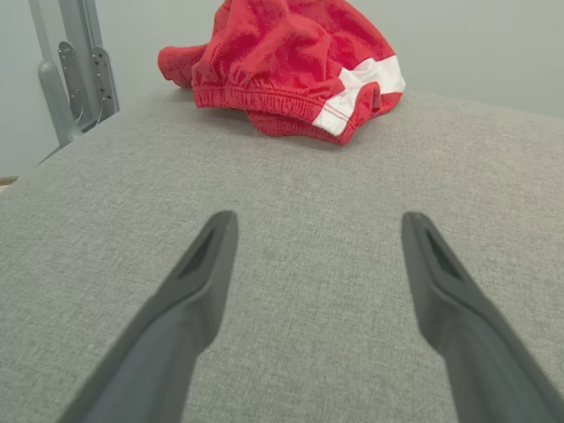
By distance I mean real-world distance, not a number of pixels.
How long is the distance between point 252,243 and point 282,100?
4.75 inches

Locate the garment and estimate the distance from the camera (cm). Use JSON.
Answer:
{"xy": [287, 56], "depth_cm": 31.9}

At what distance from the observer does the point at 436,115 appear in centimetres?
37.9

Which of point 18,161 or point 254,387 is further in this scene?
point 18,161

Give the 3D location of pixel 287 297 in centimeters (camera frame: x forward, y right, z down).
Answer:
(20.9, 0.4, 4.4)

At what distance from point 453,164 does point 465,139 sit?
0.163 feet

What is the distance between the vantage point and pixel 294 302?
0.207m

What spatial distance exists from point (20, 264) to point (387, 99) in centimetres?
29.9

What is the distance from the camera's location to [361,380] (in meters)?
0.180

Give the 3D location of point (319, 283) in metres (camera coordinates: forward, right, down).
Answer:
(0.216, 0.020, 0.038)

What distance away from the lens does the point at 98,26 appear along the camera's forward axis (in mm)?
777

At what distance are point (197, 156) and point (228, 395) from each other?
17.7 cm

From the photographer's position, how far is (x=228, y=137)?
12.79 inches

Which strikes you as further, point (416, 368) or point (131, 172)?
point (131, 172)

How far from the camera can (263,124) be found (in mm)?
326

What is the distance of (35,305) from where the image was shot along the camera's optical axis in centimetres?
20.4

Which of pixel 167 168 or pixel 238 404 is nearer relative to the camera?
pixel 238 404

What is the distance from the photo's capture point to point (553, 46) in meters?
0.673
